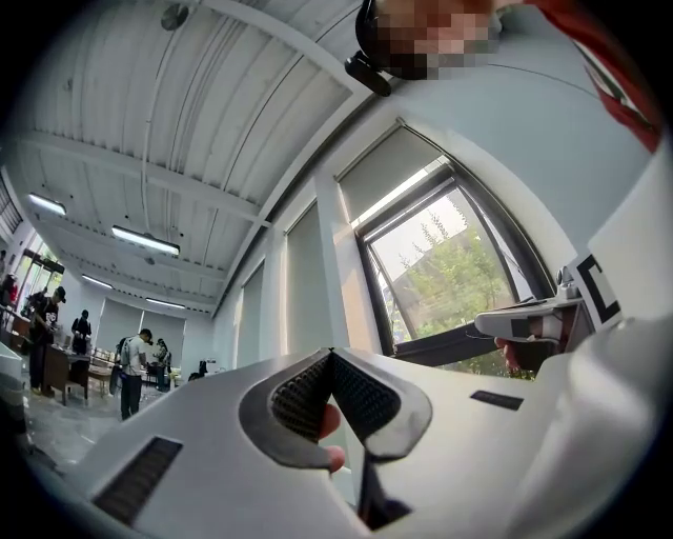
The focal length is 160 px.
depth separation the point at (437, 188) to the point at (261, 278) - 142 cm
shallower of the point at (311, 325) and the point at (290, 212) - the point at (311, 325)
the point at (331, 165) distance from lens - 122 cm
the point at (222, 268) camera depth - 275 cm
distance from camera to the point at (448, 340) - 54 cm
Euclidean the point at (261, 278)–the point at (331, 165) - 171 cm
